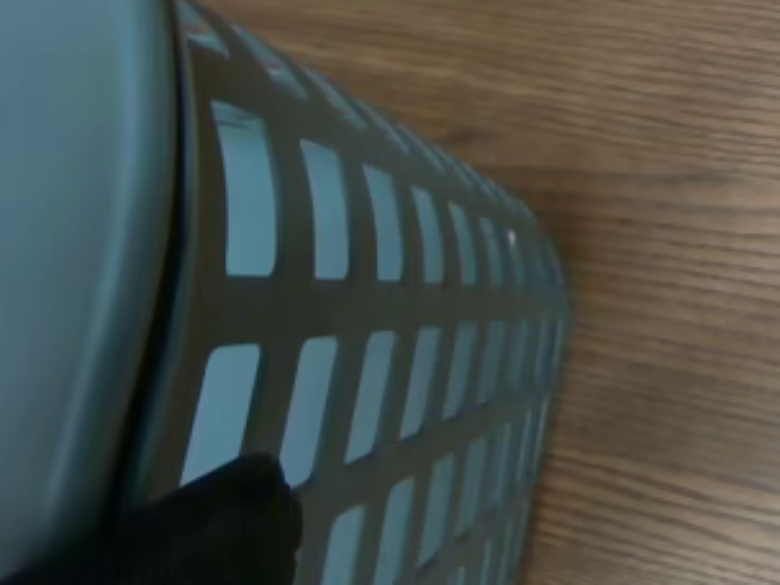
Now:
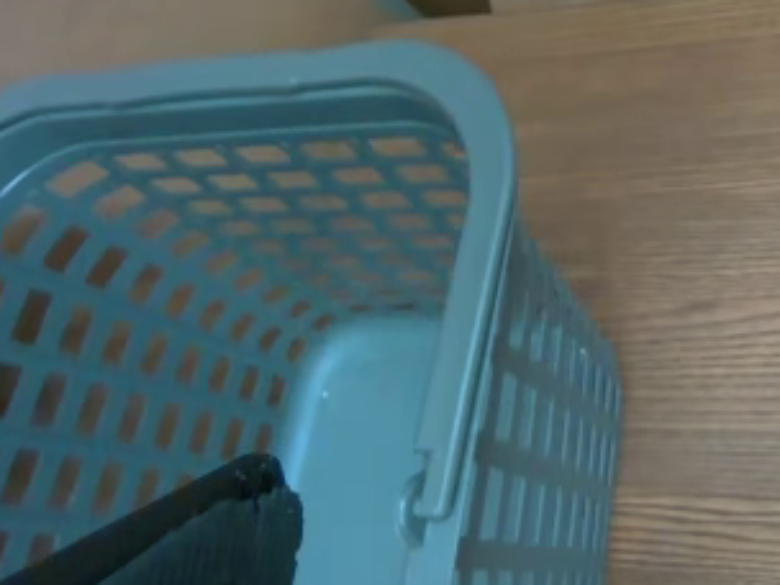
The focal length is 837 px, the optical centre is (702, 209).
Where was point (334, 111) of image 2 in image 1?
out of view
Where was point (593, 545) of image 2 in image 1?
[502, 551]
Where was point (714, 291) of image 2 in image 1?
[729, 156]
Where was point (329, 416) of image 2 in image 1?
hidden
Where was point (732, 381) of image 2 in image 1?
[739, 305]
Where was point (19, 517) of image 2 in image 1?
out of view
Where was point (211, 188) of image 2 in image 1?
out of view
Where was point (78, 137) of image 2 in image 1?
out of view
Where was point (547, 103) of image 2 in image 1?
out of view
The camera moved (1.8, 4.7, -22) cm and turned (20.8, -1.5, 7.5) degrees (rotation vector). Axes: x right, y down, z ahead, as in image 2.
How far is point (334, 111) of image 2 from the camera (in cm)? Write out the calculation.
In image 1: out of view, so can't triangulate
Estimated depth ~ 33.5 cm
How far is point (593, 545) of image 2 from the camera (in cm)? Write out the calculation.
In image 1: (502, 551)
Lens distortion: small
Without the rotation = (502, 551) rotated by (-20.8, 1.5, -7.5) degrees = (556, 1017)
Disparity in y = 1017 - 545 = 472 px
Pixels from centre = 1017 - 209 = 808 px
Depth = (focal length * move down - pixels from centre * move ahead) / disparity = (837 * 4.7 - 808 * (-22)) / 472 = (3933.9 - (-17776)) / 472 = 21709.9 / 472 = 46.0 cm
